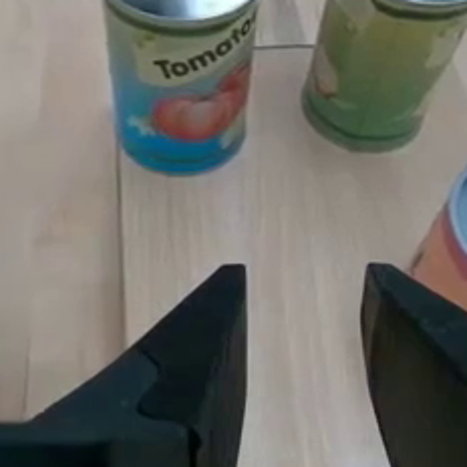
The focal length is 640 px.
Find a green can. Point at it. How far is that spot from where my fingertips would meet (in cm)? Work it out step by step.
Where the fingertips would meet: pixel (313, 289), depth ≈ 10.9 cm
Green can: pixel (401, 29), depth ≈ 27.3 cm
Forward = object depth − fingertip depth = 27.3 − 10.9 = 16.4 cm
Right of the fingertips ≈ 5.4 cm
Down from the fingertips ≈ -8.3 cm
Straight-line distance = √(forward² + right² + down²) = √(16.4² + 5.4² + (-8.3)²) = 19.2 cm
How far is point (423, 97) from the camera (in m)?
0.31
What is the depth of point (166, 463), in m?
0.05
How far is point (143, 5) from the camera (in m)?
0.25
